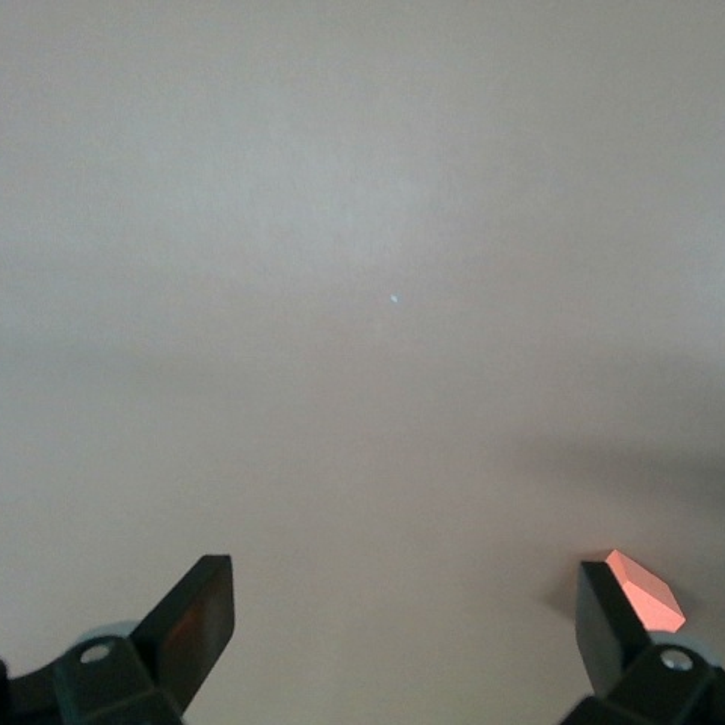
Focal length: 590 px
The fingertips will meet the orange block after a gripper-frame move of 18.7 cm right, 16.0 cm down and 31.7 cm forward.
